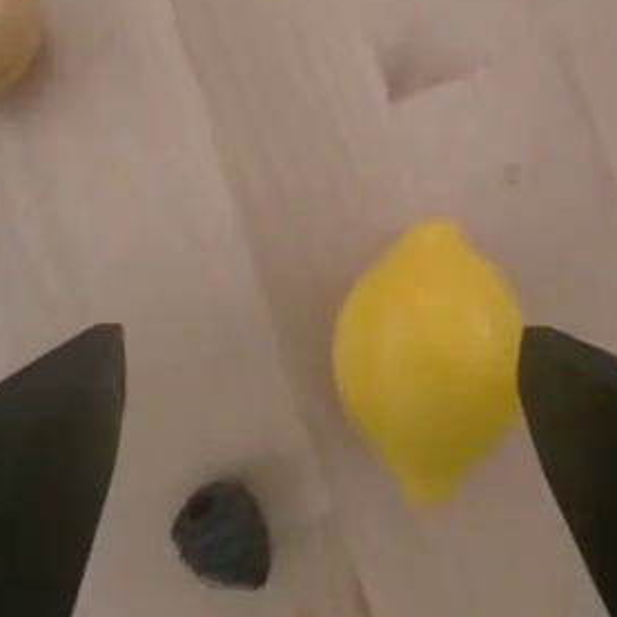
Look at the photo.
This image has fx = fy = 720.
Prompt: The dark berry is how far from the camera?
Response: 16.9 centimeters

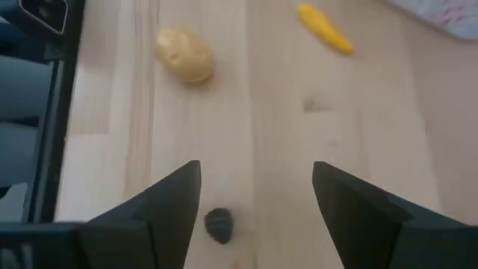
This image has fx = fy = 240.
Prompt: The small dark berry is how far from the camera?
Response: 18.2 centimeters

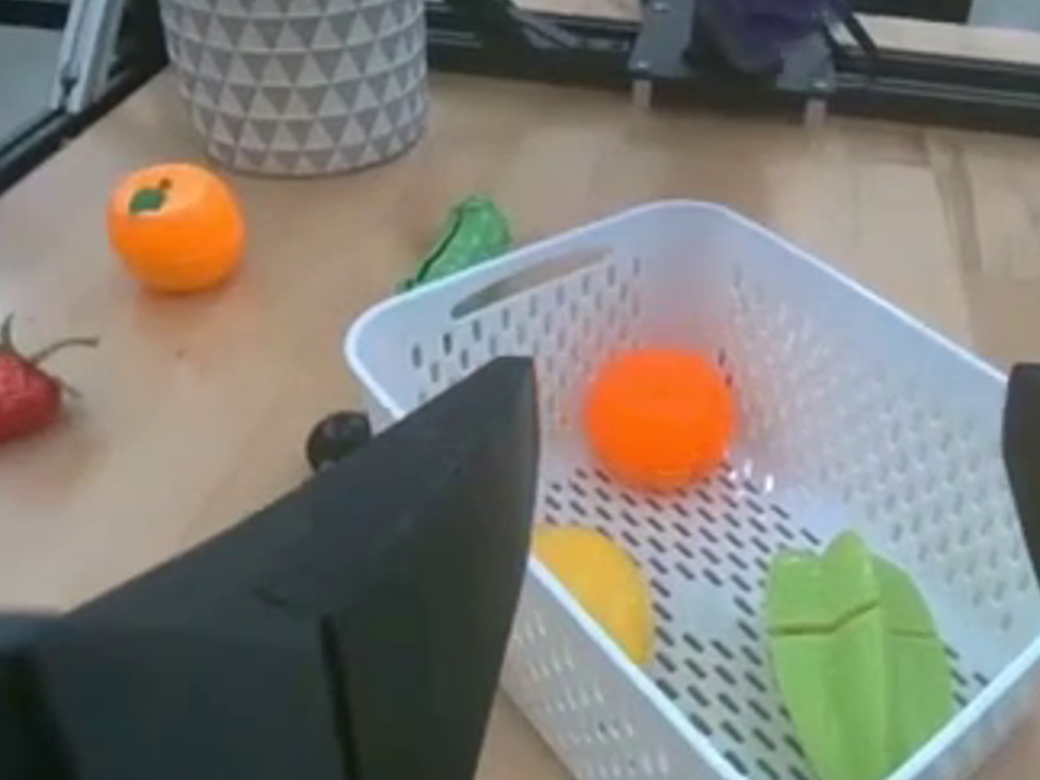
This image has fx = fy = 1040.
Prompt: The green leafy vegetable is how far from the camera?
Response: 27.9 centimeters

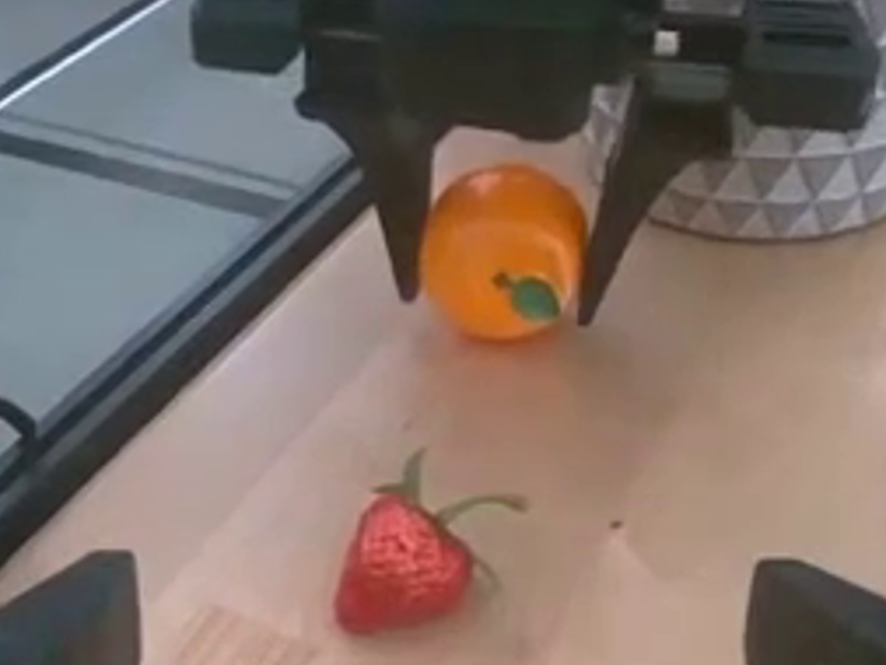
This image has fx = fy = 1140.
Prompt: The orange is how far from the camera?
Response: 34.4 centimeters

